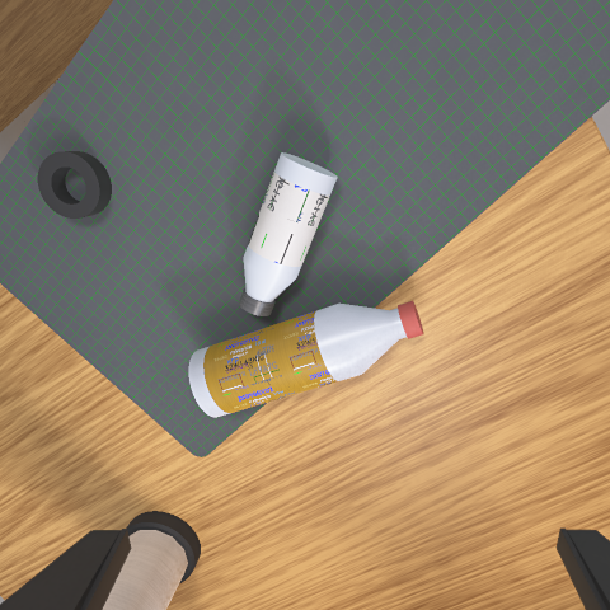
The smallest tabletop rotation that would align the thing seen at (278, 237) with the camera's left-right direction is 68 deg.
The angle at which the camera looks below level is 69 deg.
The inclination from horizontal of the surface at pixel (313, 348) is 21 deg.
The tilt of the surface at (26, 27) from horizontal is 90 deg.
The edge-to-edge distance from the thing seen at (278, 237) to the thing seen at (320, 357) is 9 millimeters.
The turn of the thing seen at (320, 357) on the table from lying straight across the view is 22 deg.
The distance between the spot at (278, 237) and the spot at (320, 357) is 103 millimeters.
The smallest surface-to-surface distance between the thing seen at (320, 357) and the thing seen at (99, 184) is 152 millimeters.
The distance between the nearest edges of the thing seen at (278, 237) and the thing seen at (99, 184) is 138 millimeters.
